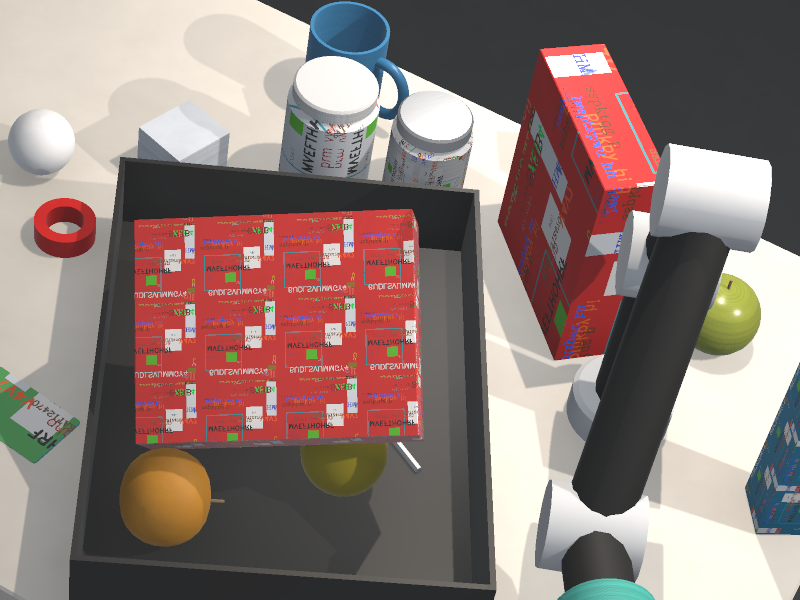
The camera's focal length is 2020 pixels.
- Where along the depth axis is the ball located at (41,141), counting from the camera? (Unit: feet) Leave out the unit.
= 5.6
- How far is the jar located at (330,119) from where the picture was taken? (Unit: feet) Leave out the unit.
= 5.5
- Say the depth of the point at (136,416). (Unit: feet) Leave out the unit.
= 4.8
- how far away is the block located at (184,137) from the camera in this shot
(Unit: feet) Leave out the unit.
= 5.7
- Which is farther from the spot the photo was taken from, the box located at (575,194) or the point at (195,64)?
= point at (195,64)
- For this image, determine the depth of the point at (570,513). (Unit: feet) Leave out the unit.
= 4.6
